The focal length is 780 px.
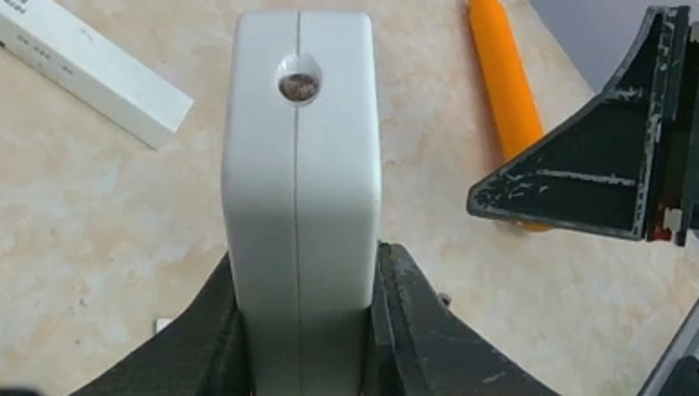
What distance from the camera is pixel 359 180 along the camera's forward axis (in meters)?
0.094

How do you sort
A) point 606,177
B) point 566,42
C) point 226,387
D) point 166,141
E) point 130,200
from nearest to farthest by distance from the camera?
point 226,387, point 606,177, point 130,200, point 166,141, point 566,42

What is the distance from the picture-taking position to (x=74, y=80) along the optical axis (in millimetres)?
412

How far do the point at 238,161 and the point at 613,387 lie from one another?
0.559m

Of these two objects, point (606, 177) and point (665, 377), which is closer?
point (606, 177)

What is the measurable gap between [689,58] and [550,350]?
0.953 feet

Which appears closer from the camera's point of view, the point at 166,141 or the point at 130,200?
the point at 130,200

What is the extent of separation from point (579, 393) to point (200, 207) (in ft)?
1.014

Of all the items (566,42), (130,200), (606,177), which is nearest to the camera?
(606,177)

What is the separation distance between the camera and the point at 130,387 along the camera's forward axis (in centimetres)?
8.2

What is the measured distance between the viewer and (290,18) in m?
0.107

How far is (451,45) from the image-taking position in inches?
26.19

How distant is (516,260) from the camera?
58.9 centimetres

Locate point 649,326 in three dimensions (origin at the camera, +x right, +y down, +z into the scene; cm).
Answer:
(24.7, 10.5, 65.5)

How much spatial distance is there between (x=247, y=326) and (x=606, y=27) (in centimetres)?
77.5

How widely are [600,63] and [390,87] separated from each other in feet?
1.104

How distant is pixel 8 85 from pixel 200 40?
135 mm

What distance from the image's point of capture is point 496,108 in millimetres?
637

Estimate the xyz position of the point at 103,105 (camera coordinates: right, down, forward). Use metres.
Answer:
(-0.136, -0.051, 0.422)

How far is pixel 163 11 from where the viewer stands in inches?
19.20

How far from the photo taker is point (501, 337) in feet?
1.787

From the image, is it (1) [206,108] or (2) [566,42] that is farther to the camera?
(2) [566,42]

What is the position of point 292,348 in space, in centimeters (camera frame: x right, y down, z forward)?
(-0.9, 2.2, 11.7)
